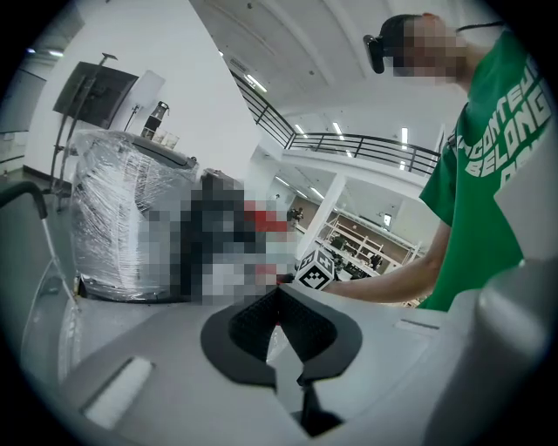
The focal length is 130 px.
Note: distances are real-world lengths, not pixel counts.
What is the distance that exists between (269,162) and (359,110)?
4.106m

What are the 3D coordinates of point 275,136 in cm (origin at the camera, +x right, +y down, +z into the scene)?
(-10.2, -284.1, 400.0)

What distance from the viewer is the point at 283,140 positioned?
13.427ft

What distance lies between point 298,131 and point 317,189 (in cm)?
396.2

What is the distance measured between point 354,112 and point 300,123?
3.278 metres

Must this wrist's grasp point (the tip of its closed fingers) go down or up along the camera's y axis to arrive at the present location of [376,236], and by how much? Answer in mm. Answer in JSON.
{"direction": "down", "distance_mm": 742}

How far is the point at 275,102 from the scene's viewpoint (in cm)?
518.9

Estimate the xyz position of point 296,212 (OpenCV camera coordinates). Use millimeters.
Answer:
(878, -399, 6130)

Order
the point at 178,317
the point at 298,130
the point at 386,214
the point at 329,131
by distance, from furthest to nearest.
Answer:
the point at 298,130 > the point at 329,131 > the point at 386,214 > the point at 178,317

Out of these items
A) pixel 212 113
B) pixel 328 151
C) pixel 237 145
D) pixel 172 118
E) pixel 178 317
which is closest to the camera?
pixel 178 317

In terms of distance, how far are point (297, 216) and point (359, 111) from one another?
5.047 metres

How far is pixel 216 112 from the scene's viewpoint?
147.5 cm

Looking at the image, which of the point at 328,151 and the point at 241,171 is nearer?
the point at 241,171

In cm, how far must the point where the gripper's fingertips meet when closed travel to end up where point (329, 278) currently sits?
20.2

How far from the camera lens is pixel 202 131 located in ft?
4.894

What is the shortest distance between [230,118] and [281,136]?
302.2 cm

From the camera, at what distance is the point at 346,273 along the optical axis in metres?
2.633

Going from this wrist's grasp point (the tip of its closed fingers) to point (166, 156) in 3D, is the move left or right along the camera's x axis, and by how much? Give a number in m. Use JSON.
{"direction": "left", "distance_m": 0.508}

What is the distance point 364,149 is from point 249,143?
2.875 metres

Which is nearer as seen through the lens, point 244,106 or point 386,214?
point 244,106

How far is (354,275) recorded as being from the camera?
243.8 centimetres

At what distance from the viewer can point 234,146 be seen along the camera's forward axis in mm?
1910

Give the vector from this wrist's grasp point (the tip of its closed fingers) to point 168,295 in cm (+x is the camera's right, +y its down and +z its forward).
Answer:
(-73.4, 44.7, 54.6)

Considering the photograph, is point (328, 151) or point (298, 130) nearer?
point (328, 151)

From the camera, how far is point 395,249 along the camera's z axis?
4989 mm

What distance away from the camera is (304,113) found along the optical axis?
4722 mm

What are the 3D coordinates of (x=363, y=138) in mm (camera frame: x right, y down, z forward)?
(2151, -2074, 2689)
